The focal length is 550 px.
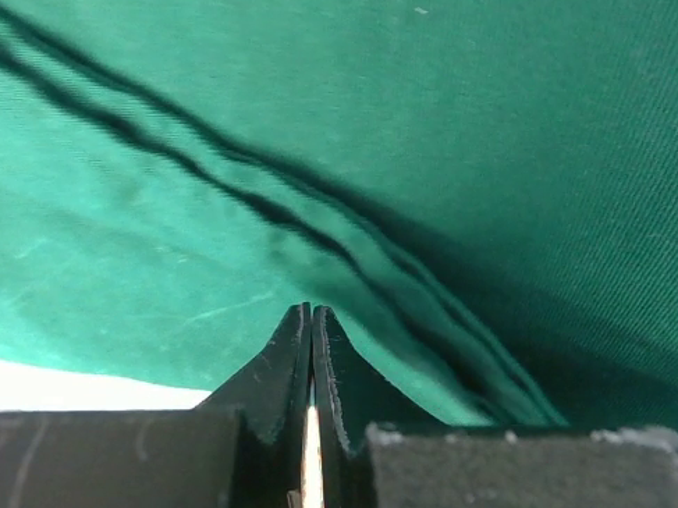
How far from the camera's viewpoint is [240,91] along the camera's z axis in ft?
0.36

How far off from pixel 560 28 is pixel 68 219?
0.13 meters

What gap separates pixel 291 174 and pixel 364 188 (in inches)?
0.67

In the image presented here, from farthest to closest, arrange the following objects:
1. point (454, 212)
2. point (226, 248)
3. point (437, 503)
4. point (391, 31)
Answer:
point (226, 248)
point (454, 212)
point (391, 31)
point (437, 503)

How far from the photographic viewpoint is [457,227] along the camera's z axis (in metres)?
0.12

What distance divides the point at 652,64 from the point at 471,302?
2.57 inches

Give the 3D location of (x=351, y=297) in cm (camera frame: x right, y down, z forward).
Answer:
(0.3, 1.1, 13.6)

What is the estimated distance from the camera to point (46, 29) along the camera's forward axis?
0.12 m

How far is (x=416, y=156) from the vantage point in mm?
107

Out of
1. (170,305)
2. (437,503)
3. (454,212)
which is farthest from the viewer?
(170,305)

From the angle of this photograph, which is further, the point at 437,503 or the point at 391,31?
the point at 391,31

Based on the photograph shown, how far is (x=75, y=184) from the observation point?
0.464 ft

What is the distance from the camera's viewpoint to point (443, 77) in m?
0.09

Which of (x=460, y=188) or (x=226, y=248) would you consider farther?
(x=226, y=248)

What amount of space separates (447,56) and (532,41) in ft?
0.04

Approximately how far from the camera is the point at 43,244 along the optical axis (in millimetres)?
167

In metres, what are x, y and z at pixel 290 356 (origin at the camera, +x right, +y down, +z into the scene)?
(-0.009, 0.019, 0.101)

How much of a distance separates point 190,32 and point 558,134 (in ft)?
0.23

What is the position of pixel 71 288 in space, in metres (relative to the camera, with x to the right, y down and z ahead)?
(-0.088, 0.011, 0.177)

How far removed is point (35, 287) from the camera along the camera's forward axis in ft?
0.59

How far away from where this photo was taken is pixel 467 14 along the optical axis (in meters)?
0.08

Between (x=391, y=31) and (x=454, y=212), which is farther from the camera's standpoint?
(x=454, y=212)
